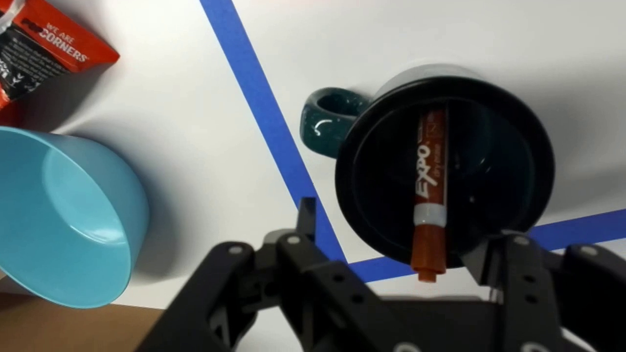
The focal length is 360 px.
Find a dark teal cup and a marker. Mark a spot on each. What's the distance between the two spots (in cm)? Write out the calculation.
Dark teal cup: pixel (440, 85), depth ≈ 16.2 cm
Marker: pixel (428, 195), depth ≈ 19.2 cm
Offset in the image plane ≈ 5.2 cm
Depth offset = 19.2 − 16.2 = 3.0 cm
Distance = √(offset in the image plane² + depth offset²) = √(5.2² + 3.0²) = 6.0 cm
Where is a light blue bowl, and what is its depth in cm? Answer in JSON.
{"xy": [126, 195], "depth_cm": 30.0}
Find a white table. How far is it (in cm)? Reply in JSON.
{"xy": [205, 122], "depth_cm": 29.9}
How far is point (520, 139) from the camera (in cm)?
16.6
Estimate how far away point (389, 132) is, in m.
0.250
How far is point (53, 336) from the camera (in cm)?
38.9
